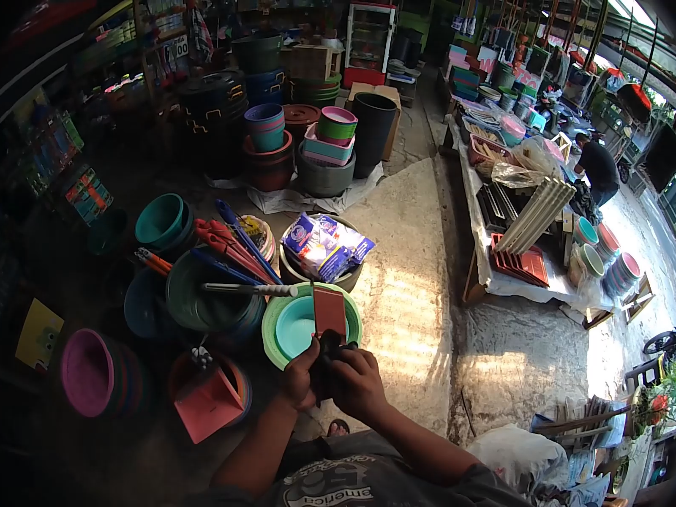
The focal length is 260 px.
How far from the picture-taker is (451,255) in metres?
1.728

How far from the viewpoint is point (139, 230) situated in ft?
3.680

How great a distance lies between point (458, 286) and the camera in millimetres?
1555

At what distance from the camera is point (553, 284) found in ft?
3.715

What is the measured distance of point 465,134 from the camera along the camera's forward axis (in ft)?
5.940

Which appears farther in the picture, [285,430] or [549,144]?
[549,144]

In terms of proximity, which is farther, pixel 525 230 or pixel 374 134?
pixel 374 134

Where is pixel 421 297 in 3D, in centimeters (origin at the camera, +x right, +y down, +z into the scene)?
(50.5, 26.5, 150.0)

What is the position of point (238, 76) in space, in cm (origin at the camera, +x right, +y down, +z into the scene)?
(-69.0, -122.6, 140.4)

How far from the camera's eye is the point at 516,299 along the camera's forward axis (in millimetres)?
1465

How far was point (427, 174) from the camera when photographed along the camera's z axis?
2.166 meters

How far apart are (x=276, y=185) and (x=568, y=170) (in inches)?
105.40

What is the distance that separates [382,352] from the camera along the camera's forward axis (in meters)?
1.320

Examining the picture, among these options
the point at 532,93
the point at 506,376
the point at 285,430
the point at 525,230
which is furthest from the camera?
the point at 532,93

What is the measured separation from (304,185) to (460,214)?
1.189 m

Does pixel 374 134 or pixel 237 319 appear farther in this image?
pixel 374 134

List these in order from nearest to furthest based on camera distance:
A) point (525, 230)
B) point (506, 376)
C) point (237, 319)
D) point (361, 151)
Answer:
point (237, 319) < point (525, 230) < point (506, 376) < point (361, 151)

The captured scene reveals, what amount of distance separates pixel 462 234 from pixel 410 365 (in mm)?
1015

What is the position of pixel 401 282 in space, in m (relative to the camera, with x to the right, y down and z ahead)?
(0.386, 0.179, 1.557)

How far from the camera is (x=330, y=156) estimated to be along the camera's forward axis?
154.3 cm

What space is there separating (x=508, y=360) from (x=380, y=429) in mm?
1411

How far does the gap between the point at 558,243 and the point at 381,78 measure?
2695 mm

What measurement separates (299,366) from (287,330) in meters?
0.688
